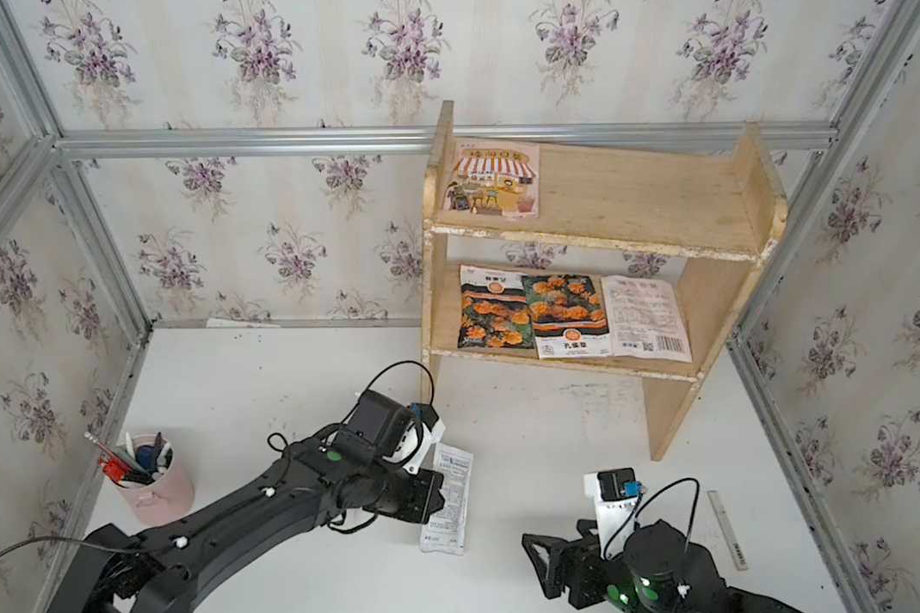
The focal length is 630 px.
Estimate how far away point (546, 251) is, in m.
1.17
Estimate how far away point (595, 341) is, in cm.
90.7
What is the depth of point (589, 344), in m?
0.90
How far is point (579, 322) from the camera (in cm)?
93.4
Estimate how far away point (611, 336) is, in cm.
91.2
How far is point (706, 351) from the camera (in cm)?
83.5
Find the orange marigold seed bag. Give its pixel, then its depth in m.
(570, 319), 0.940 m
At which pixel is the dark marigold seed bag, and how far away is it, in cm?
(495, 310), 94.2 cm
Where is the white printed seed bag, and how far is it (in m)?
(644, 318), 0.932 m
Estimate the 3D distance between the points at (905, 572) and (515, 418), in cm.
59.4
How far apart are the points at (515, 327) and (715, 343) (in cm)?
26.7
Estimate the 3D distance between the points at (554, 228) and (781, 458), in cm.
63.7
